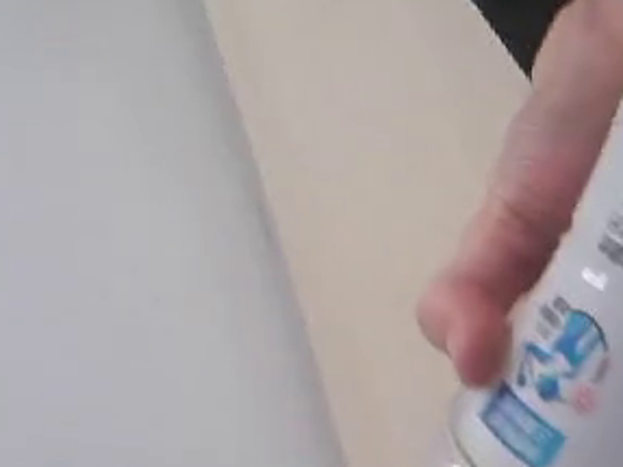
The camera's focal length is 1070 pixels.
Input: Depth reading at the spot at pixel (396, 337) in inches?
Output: 21.6
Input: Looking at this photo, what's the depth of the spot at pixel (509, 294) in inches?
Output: 9.4
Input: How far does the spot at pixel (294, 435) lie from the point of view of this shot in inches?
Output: 23.7
